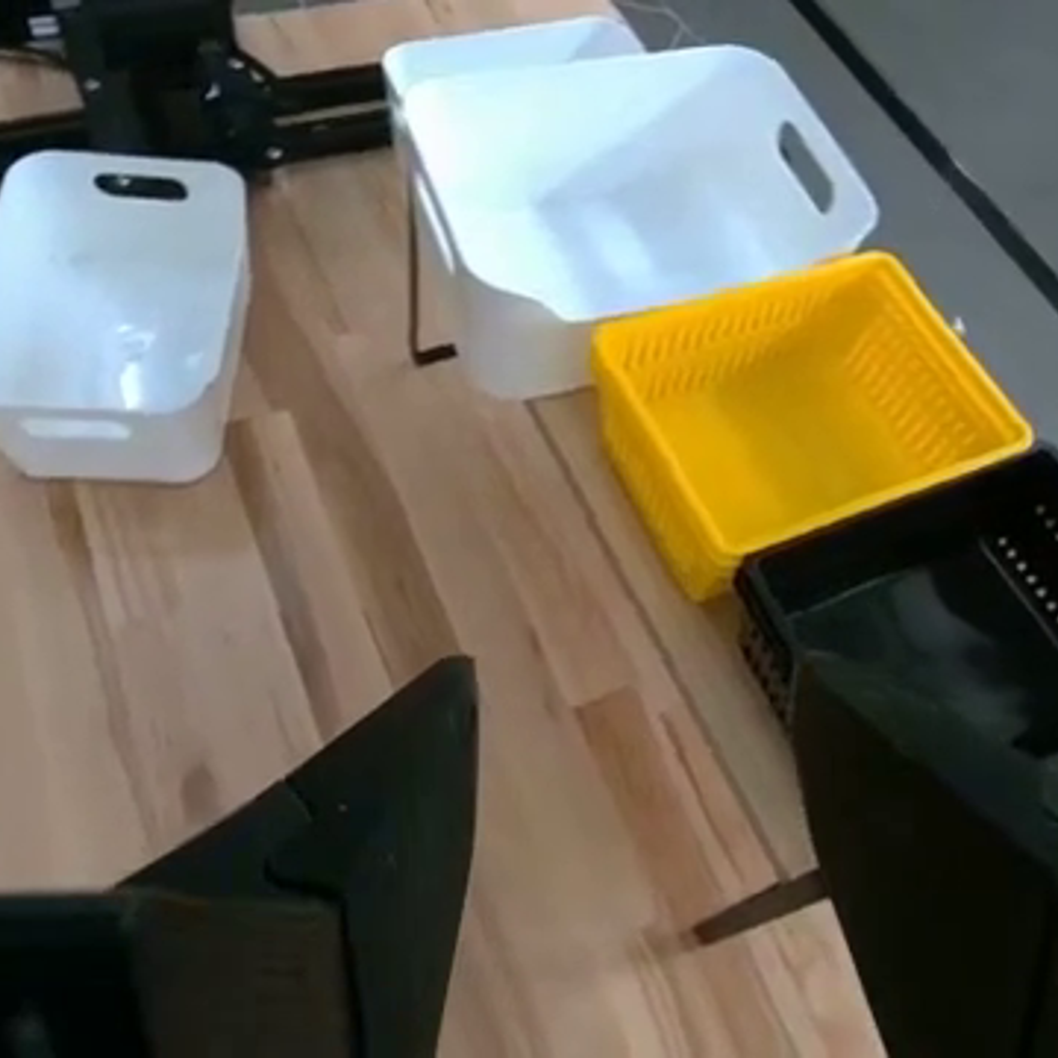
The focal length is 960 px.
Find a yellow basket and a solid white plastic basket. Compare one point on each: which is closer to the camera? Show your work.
Yellow basket: at (803, 398), depth ≈ 45.4 cm
Solid white plastic basket: at (98, 324), depth ≈ 61.5 cm
Compare the depths: 45.4 < 61.5
Closer to the camera: yellow basket
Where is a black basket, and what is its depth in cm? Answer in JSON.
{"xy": [985, 589], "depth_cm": 41.1}
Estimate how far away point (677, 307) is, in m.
0.40
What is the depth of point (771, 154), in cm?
48.8
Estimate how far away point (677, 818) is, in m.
0.52
